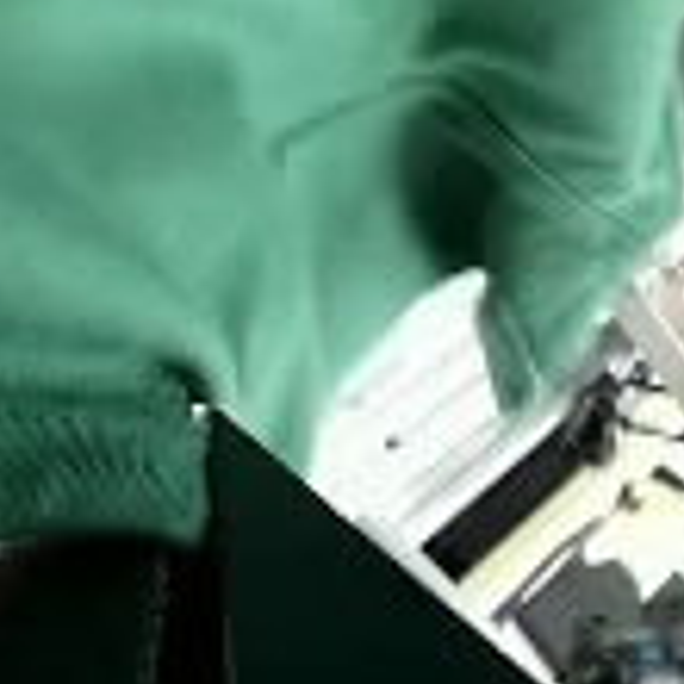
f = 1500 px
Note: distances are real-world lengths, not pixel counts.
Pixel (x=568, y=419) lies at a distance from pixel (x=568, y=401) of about 3.8 centimetres.
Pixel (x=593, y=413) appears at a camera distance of 78.2 centimetres.
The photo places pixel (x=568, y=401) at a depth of 73.5 centimetres.
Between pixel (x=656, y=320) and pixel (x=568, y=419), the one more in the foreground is pixel (x=656, y=320).
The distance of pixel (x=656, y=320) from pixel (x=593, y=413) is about 21.8 centimetres.
